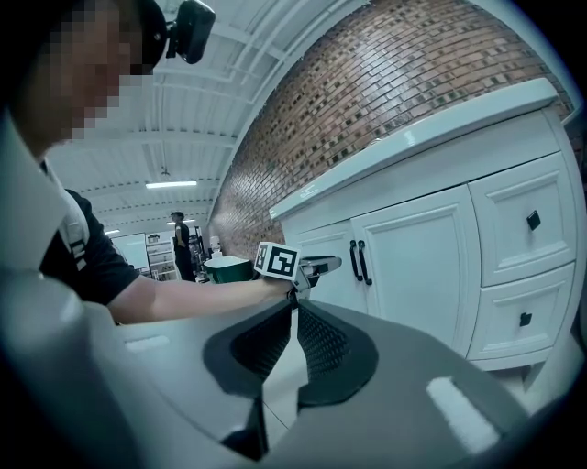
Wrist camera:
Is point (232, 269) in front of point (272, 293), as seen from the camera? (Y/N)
N
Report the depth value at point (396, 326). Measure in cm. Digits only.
6.0
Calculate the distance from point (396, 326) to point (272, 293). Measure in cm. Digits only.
24.3
